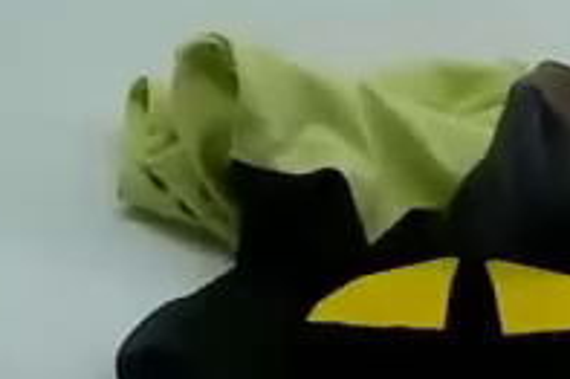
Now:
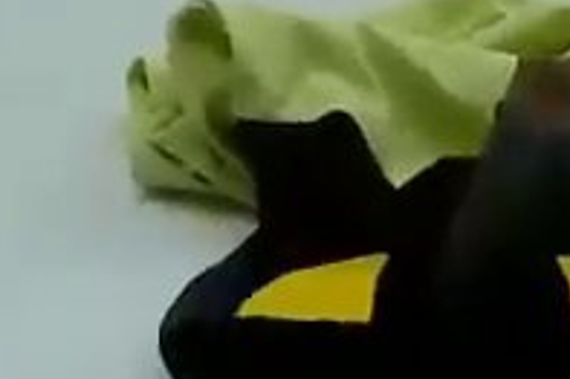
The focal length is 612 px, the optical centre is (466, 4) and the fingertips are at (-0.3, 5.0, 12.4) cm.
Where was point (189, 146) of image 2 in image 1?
[178, 175]
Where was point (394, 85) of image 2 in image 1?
[389, 151]
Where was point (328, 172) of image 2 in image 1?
[311, 227]
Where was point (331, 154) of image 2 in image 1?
[317, 209]
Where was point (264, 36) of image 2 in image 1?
[272, 82]
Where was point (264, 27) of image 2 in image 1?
[273, 73]
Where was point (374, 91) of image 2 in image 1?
[368, 153]
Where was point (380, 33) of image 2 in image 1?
[382, 97]
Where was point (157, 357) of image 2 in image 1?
out of view
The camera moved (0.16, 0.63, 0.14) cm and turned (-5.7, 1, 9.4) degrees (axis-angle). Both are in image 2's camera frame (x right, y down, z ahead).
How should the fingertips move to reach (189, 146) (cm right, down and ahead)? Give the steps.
In image 1: (178, 175)
Lens distortion: too large to triangulate
Depth ≈ 17.3 cm
Right of the camera ≈ -8.6 cm
Down from the camera ≈ 4.4 cm
Offset = (right, down, depth) - fingertips = (-8.6, 4.4, 17.3) - (-0.3, 5.0, 12.4) = (-8.3, -0.6, 4.9) cm
Between the fingers? no
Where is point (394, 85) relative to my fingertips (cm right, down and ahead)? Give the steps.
In image 1: (389, 151)
Lens distortion: too large to triangulate
Depth ≈ 19.4 cm
Right of the camera = (x - centre x) × depth / focal length = (394 - 466) × 19.4 / 612 = -2.3 cm
Down from the camera = (y - centre y) × depth / focal length = (85 - 4) × 19.4 / 612 = 2.6 cm
Offset = (right, down, depth) - fingertips = (-2.3, 2.6, 19.4) - (-0.3, 5.0, 12.4) = (-2.0, -2.4, 7.0) cm
Between the fingers? no
